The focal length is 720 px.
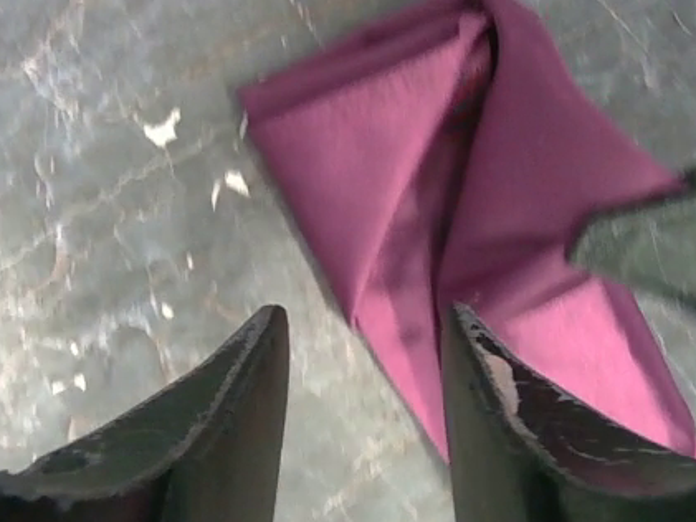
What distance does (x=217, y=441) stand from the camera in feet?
0.272

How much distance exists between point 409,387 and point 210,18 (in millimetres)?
127

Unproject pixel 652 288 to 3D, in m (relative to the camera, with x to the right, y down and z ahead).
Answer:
(0.073, 0.006, 0.168)

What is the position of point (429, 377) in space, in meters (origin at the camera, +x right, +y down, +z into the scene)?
(0.026, 0.037, 0.230)

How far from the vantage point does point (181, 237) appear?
8.10 inches

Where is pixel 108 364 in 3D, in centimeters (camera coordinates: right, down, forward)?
(-6.8, 2.9, 20.8)

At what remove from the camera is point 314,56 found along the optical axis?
0.204 m

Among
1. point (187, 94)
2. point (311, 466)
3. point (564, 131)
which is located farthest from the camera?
point (311, 466)

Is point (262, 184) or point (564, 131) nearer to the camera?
point (564, 131)

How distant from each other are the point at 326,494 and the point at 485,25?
0.505 feet

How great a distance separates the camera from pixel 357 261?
0.657ft

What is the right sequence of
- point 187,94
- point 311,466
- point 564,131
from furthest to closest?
point 311,466 > point 187,94 > point 564,131

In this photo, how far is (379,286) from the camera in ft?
0.709

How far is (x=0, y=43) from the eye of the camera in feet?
0.599

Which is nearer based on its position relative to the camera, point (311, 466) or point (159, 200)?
point (159, 200)

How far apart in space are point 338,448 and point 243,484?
0.463 feet

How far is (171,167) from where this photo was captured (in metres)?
0.201

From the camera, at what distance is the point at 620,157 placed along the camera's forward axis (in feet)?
0.549

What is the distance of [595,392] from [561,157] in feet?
0.336

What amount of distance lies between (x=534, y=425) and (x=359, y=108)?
4.52 inches

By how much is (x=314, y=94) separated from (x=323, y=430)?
107 millimetres

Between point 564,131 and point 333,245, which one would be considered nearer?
point 564,131

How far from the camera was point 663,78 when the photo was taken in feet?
0.782
